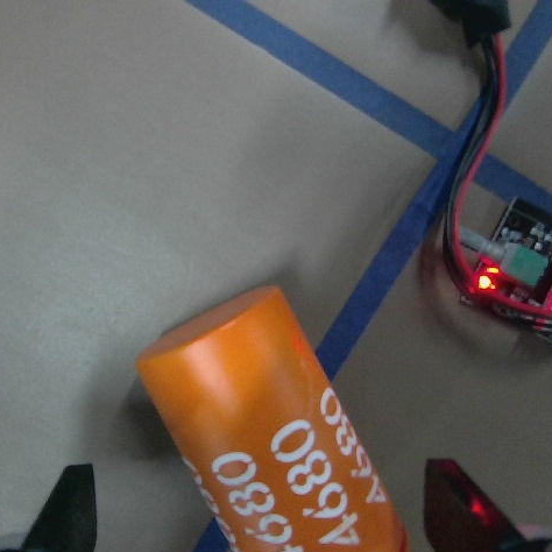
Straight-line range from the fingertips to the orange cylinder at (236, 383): 4.3 cm.
